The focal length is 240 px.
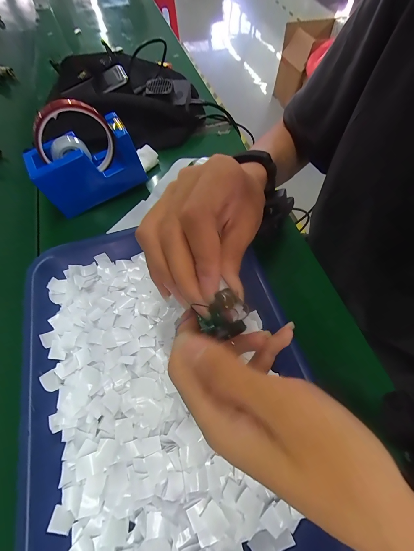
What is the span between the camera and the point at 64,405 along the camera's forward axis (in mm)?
210

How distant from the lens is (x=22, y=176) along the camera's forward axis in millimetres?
441

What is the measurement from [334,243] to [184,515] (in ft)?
0.970

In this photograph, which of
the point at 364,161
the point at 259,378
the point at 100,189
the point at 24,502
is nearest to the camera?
the point at 259,378

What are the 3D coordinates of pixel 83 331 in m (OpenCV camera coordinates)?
(-0.132, 0.061, 0.244)

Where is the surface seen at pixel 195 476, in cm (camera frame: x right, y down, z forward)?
(-1.0, 16.2, 18.4)

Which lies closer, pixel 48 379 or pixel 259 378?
pixel 259 378

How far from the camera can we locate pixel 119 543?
0.565 feet

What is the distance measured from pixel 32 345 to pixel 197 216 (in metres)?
0.210

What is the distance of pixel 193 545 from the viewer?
169 mm

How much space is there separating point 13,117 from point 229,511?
0.884 meters

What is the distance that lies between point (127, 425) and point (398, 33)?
1.206 feet

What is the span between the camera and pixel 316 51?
152.1 centimetres

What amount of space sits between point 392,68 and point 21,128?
2.725 feet

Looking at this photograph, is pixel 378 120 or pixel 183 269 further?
pixel 378 120

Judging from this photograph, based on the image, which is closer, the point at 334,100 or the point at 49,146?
the point at 334,100

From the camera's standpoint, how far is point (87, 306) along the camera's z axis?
25.8cm

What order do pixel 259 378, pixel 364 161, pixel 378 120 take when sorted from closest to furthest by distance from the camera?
pixel 259 378 < pixel 378 120 < pixel 364 161

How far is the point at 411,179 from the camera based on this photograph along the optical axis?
20.5 centimetres

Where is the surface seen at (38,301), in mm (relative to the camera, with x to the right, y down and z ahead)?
(-182, 28, 246)

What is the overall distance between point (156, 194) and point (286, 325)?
0.273 m

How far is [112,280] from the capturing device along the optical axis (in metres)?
0.281

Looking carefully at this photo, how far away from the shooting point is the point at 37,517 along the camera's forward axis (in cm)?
16.2
